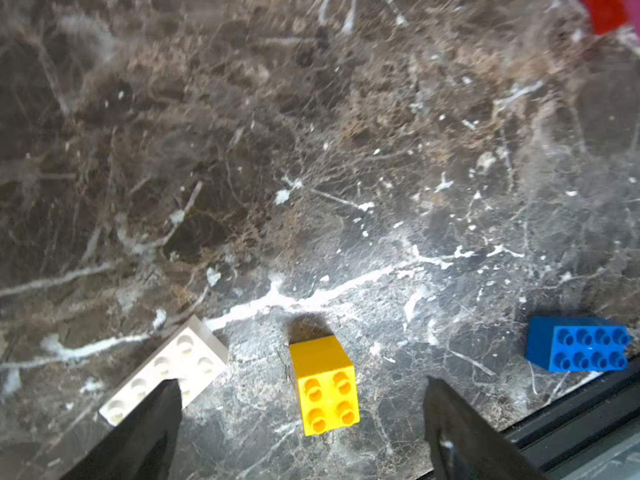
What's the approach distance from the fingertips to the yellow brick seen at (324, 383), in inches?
1.7 inches
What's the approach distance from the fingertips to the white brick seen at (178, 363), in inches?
2.0 inches
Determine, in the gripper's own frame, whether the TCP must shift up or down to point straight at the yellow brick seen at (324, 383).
down
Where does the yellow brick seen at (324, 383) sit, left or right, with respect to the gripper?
right
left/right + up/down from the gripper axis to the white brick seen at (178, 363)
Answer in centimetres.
left 6.9 centimetres, then down 4.5 centimetres
